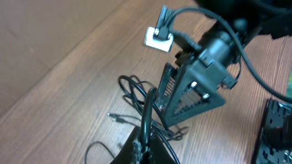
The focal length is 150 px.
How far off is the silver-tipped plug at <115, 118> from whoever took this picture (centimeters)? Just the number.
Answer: 48.9
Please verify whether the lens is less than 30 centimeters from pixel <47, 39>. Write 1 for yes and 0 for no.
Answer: 0
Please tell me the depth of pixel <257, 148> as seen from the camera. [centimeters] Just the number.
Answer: 45.0
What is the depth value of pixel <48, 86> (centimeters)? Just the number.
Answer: 52.7
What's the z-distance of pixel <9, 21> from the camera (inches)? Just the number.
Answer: 14.7
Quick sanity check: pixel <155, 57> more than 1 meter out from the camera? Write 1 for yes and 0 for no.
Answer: 0
